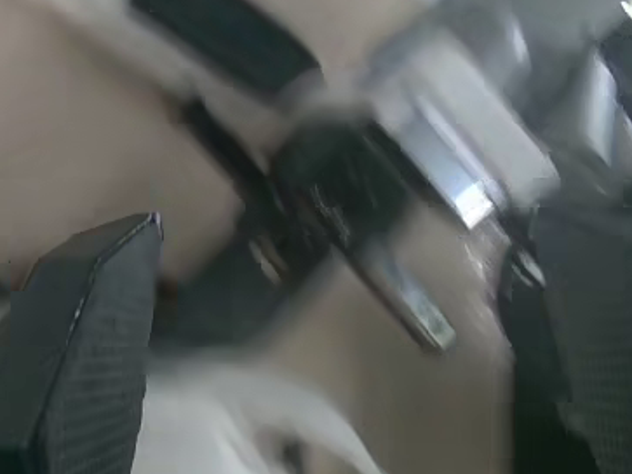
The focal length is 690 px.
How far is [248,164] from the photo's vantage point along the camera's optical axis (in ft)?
0.729

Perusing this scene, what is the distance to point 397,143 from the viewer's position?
172 mm

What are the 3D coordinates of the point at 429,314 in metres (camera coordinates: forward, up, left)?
(0.227, -0.025, -0.037)

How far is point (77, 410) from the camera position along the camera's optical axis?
0.067 m

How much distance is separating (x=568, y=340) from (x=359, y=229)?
118 mm

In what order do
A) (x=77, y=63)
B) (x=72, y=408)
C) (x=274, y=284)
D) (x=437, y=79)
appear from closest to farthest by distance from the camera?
(x=72, y=408)
(x=437, y=79)
(x=274, y=284)
(x=77, y=63)

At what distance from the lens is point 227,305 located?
212 mm

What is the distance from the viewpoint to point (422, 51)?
6.63 inches

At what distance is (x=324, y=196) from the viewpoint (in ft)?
0.687

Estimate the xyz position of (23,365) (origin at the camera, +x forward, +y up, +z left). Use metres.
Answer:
(0.064, -0.012, 0.027)

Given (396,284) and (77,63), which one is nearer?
(396,284)

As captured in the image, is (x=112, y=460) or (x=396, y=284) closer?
(x=112, y=460)

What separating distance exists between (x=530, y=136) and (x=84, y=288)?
0.128 metres

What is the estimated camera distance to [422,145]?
17.0 centimetres

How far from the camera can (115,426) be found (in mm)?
79

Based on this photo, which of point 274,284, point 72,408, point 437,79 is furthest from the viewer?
point 274,284

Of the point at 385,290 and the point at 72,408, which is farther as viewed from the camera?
the point at 385,290

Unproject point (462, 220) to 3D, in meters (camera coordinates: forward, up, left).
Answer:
(0.175, 0.004, -0.037)

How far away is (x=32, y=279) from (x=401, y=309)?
162 mm

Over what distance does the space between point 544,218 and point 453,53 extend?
3.06 inches

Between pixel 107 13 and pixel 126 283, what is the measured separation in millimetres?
246

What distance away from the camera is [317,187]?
20.9 cm
